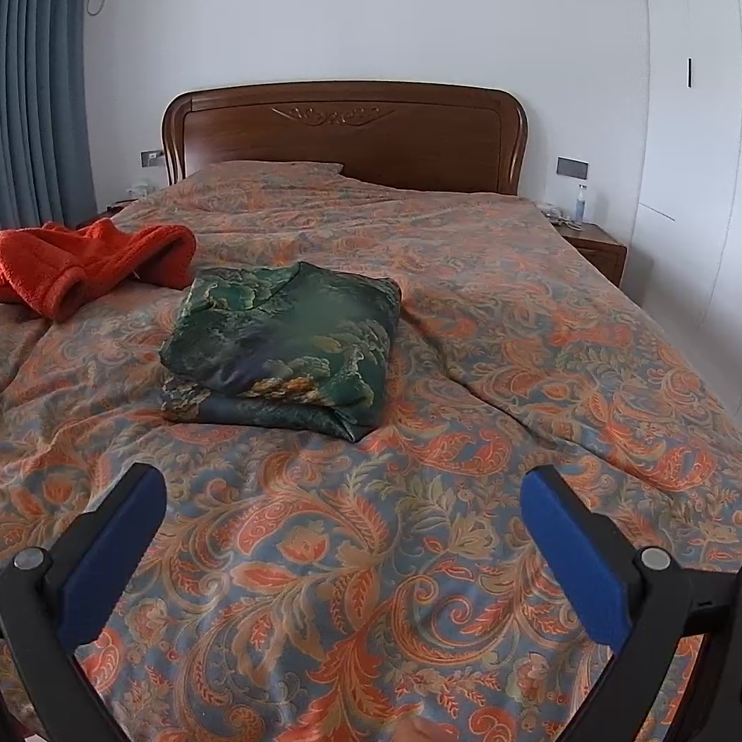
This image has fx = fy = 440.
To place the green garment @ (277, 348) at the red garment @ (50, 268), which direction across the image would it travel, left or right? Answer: Left
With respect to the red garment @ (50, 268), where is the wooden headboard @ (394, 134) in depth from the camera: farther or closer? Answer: Farther
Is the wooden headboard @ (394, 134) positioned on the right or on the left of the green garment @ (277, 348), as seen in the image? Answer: Right
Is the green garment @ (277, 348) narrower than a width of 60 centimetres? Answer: Yes
